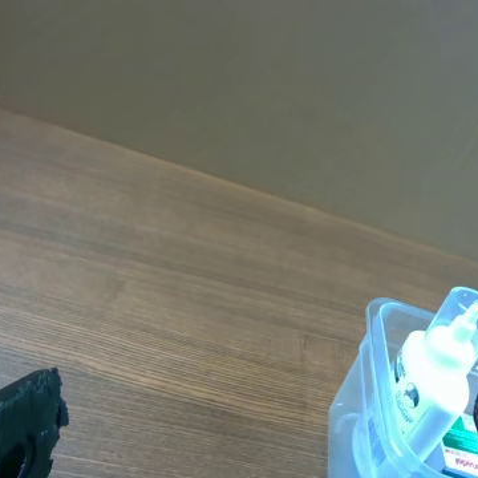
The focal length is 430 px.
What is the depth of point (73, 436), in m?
0.24
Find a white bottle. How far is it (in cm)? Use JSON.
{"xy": [440, 352], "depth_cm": 22.7}
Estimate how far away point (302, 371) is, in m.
0.35
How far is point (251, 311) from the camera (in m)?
0.39
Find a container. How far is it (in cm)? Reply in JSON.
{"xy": [369, 452], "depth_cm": 20.9}
